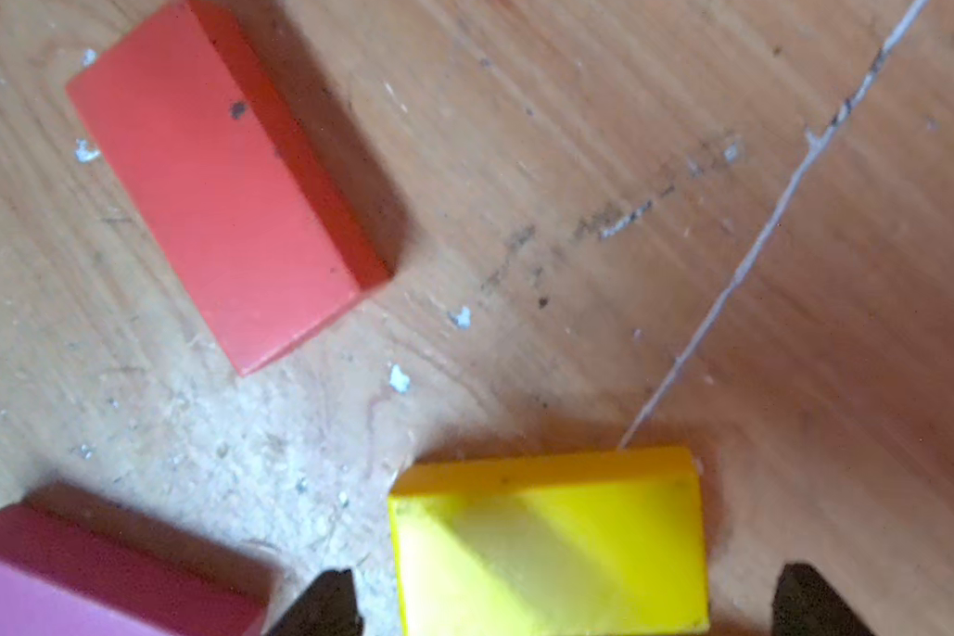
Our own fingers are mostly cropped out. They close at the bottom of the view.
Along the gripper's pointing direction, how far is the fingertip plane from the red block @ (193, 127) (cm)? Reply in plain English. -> The red block @ (193, 127) lies ahead of the gripper tips, along the gripper axis, by 5.2cm.
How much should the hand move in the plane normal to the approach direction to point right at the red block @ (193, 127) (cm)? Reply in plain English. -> The sideways and vertical offset from the gripper's axis to the red block @ (193, 127) is 7.2cm left and 5.4cm up.
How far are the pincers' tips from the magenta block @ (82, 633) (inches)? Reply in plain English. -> The gap from the gripper tips to the magenta block @ (82, 633) is around 4.1in.
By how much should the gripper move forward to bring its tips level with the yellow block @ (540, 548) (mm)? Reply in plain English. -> To be level with the yellow block @ (540, 548), the gripper must still advance 19mm.
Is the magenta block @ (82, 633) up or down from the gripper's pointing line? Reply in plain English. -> To aim directly at the magenta block @ (82, 633), the end effector must shift, in its own frame, down.
